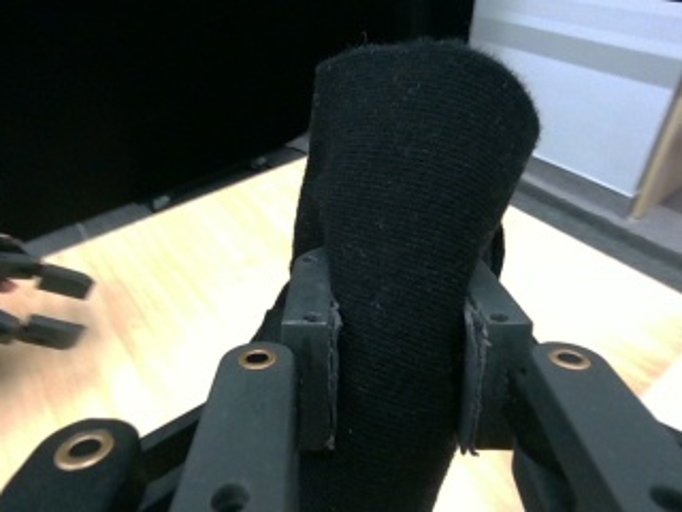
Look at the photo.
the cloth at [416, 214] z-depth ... 8 centimeters
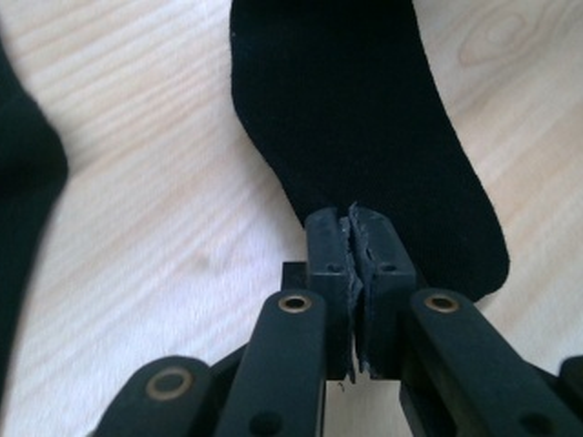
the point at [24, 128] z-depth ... 13 centimeters
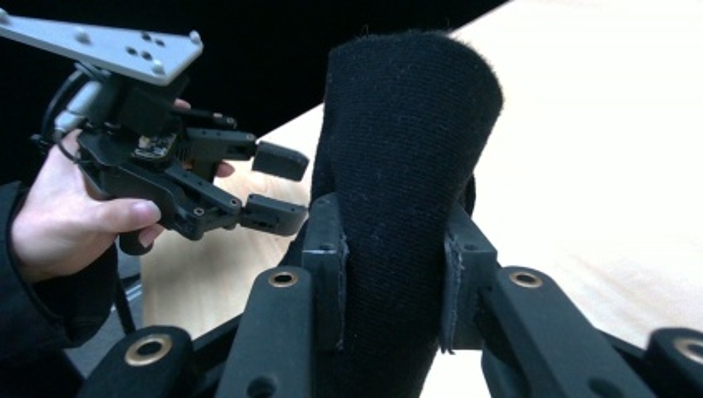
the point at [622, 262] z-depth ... 19 centimeters
